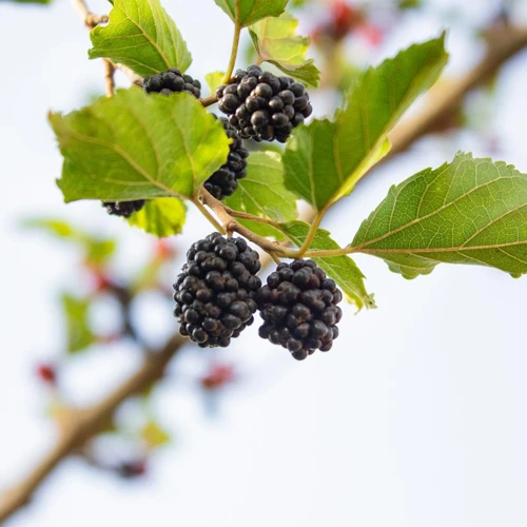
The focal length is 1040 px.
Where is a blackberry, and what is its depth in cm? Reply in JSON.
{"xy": [217, 290], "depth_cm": 19.1}
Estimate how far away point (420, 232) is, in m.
0.205
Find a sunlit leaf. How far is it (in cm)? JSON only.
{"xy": [284, 47], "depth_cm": 23.2}
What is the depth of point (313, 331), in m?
0.192
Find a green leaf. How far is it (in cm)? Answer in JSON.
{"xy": [138, 147], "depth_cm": 17.9}
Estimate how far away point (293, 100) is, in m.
0.198
